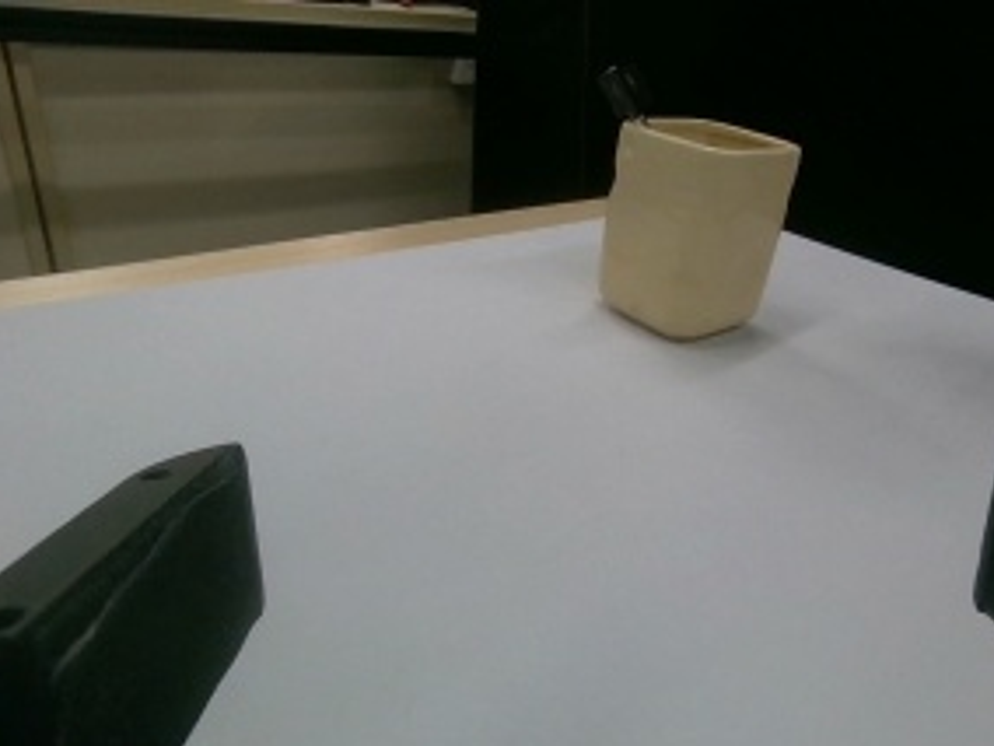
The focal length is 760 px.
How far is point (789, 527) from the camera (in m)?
0.30
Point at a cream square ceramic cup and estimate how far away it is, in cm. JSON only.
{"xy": [705, 173], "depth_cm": 39.0}
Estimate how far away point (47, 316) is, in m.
0.38
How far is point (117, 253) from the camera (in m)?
1.42
